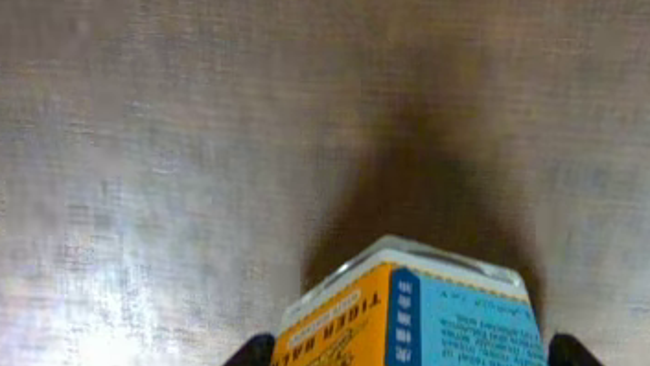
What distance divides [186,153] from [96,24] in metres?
0.022

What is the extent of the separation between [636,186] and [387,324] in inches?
1.72

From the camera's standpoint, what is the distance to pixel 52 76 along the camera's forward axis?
0.096 metres

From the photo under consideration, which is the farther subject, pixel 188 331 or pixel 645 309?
pixel 188 331

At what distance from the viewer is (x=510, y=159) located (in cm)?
8.6

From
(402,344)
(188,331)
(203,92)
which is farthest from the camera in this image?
(188,331)

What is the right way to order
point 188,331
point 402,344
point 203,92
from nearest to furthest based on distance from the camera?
1. point 402,344
2. point 203,92
3. point 188,331

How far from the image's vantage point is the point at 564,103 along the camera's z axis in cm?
8.1

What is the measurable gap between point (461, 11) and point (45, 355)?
0.327 feet

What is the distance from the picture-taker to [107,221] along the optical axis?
0.347 ft

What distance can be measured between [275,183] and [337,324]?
26 mm

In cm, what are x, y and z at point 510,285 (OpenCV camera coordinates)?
(2.9, 1.6, 9.0)

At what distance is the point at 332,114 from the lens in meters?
0.089

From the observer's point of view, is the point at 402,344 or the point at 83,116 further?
the point at 83,116

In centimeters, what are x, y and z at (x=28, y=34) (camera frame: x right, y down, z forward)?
(-4.2, -2.2, 9.3)

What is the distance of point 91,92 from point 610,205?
8.1cm

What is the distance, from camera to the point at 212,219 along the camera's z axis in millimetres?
102

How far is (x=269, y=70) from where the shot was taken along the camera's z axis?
0.088m

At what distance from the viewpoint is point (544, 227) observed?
9.0 centimetres

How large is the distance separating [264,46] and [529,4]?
3.7 cm

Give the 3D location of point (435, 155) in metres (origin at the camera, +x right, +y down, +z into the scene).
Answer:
(0.017, -0.004, 0.089)

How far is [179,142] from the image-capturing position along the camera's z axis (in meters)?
0.096
